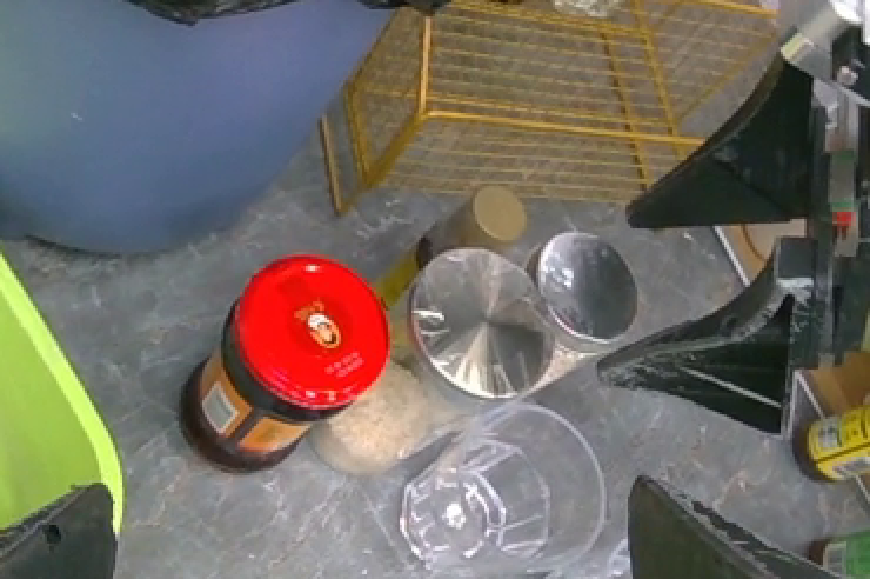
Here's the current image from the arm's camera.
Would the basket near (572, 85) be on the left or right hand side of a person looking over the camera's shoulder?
right
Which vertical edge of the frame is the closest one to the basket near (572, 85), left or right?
right
